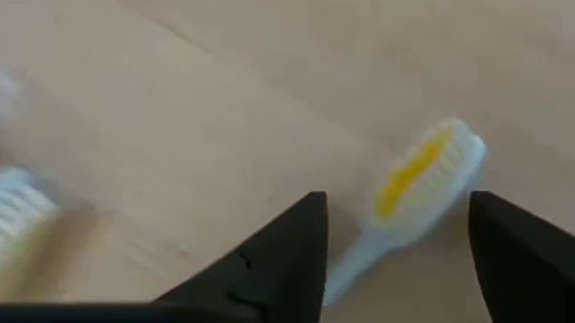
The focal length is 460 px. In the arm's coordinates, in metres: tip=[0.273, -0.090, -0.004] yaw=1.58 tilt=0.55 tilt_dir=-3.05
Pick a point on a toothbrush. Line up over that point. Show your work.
Toothbrush: at (429, 183)
Spot straight below the gripper: (397, 207)
Offset right in the image ≈ 0.008 m
Offset up in the image ≈ 0.005 m
Image right, in the arm's axes = (cos(yaw), sin(yaw)) = (cos(1.58), sin(1.58)) = (-0.009, 1.000)
Image up, in the arm's axes = (-sin(yaw), cos(yaw)) = (-1.000, -0.009)
Move = offset right × image right + offset up × image up = 0.008 × (-0.009, 1.000) + 0.005 × (-1.000, -0.009) = (-0.005, 0.008) m
New position = tip + move = (0.273, -0.090) + (-0.005, 0.008) = (0.268, -0.082) m
Length of the move = √((-0.005)² + 0.008²) = 0.009 m
Lined up before moving (within 0.02 m)? 0.009 < 0.02, so yes
